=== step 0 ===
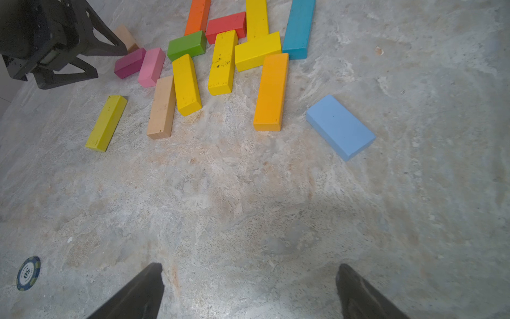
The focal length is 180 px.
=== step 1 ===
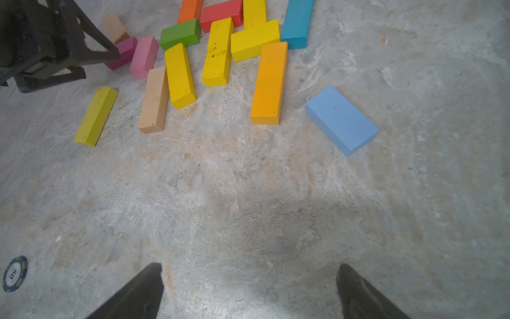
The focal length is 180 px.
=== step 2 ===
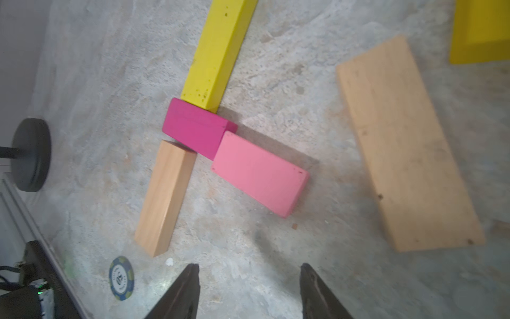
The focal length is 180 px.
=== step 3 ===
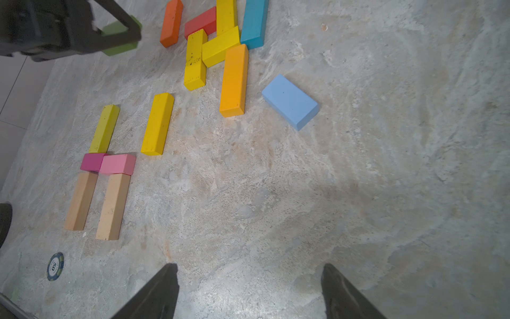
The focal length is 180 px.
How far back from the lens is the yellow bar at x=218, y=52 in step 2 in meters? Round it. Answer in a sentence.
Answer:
Along the camera's viewing axis, the yellow bar at x=218, y=52 in step 2 is 0.13 metres out.
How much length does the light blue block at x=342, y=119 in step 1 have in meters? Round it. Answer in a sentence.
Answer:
Judging from the image, the light blue block at x=342, y=119 in step 1 is about 0.06 metres long.
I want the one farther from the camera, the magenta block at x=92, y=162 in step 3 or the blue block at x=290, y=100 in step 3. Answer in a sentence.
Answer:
Between the blue block at x=290, y=100 in step 3 and the magenta block at x=92, y=162 in step 3, the one that lies farther from the camera is the magenta block.
